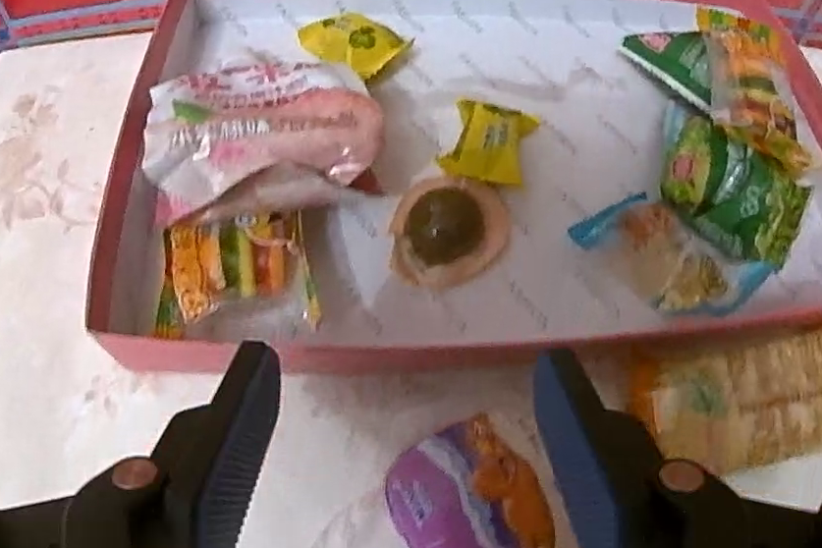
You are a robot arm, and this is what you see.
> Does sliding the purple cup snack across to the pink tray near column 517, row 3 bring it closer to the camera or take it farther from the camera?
farther
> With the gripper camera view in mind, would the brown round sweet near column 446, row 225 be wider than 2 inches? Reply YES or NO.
NO
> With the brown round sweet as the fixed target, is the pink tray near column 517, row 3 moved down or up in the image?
down
